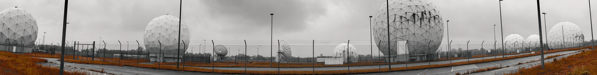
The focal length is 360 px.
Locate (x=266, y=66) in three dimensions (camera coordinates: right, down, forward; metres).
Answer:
(-2.83, 2.59, 32.18)

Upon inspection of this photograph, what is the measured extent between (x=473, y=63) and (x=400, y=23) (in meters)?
15.0

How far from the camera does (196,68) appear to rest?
89.8 feet

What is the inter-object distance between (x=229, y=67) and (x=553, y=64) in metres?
22.1

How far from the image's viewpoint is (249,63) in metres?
43.6

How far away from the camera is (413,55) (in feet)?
136

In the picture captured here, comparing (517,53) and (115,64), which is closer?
(115,64)

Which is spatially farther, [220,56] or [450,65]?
[220,56]

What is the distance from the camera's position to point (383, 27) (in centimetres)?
4558

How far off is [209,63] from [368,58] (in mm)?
27893

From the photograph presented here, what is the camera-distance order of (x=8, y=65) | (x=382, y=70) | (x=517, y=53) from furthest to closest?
(x=517, y=53) → (x=382, y=70) → (x=8, y=65)

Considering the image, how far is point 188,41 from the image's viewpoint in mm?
51196

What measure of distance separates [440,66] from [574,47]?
49059mm

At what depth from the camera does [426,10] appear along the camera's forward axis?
1728 inches

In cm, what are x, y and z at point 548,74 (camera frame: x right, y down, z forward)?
(862, 129, 1267)

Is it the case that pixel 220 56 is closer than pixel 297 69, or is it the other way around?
pixel 297 69

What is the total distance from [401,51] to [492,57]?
9431 millimetres

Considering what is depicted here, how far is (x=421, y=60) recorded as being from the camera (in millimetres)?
41314

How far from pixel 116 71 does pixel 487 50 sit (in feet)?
122

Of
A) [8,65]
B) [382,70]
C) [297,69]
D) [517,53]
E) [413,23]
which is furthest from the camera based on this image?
[517,53]

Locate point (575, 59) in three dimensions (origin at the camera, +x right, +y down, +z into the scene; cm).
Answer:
(1242, 100, 1648)

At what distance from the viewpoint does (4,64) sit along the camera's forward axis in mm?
14462

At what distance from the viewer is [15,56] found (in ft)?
65.2
